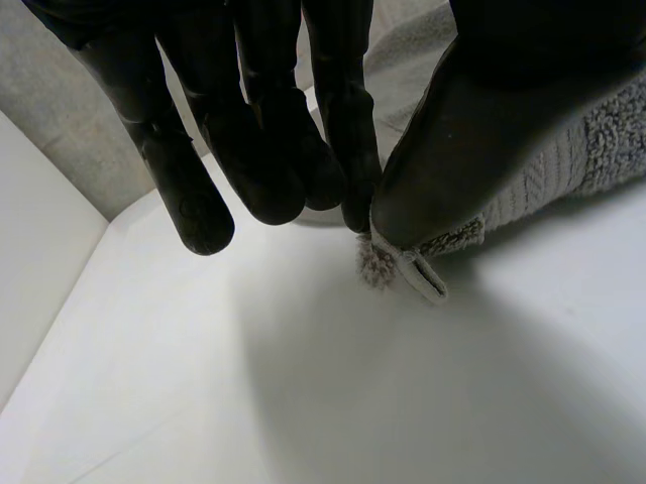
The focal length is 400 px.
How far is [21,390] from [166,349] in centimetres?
16.6

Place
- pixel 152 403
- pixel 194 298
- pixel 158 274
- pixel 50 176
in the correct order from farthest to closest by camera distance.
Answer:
pixel 50 176, pixel 158 274, pixel 194 298, pixel 152 403

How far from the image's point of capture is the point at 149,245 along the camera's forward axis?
1.359ft

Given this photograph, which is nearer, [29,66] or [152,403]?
[152,403]

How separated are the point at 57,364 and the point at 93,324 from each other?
3.9 cm

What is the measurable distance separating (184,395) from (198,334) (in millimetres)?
42

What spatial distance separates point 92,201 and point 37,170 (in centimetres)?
10.5

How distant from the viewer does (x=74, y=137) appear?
591 millimetres

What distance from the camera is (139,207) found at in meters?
0.589

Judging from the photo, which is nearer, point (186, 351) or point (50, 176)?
point (186, 351)

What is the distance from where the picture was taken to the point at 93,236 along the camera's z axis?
55.9 cm

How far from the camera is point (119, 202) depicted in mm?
645

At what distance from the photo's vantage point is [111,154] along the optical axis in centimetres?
61.4

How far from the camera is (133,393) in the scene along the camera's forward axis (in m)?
0.227

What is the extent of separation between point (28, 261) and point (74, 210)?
0.534ft

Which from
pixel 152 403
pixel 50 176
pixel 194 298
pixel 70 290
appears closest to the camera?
pixel 152 403

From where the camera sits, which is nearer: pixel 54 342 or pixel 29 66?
pixel 54 342

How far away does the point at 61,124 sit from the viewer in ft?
1.903

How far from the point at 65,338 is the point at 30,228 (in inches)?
7.23

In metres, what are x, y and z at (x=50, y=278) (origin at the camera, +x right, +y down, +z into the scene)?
(-0.299, 0.037, 0.430)

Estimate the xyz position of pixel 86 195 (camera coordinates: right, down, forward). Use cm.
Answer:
(-37.9, -8.0, 62.8)

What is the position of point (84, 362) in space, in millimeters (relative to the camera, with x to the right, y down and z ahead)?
(-176, 86, 288)

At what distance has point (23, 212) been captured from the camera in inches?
18.00
